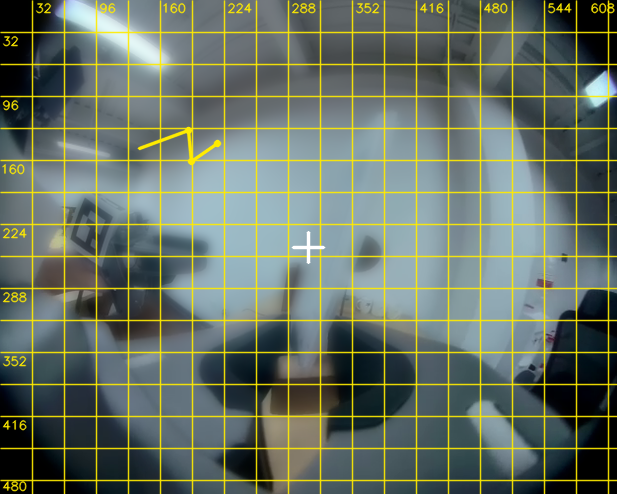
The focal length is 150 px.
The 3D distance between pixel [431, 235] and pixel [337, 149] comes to 87.8 centimetres.
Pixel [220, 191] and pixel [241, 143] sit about 52.1 centimetres from each other.
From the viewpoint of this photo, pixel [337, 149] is 95.5 centimetres away.
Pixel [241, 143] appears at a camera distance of 120.6 centimetres.
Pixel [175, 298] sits 167.3 centimetres from the camera.
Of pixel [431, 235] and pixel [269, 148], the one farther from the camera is pixel [269, 148].
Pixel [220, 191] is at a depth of 129.5 centimetres.
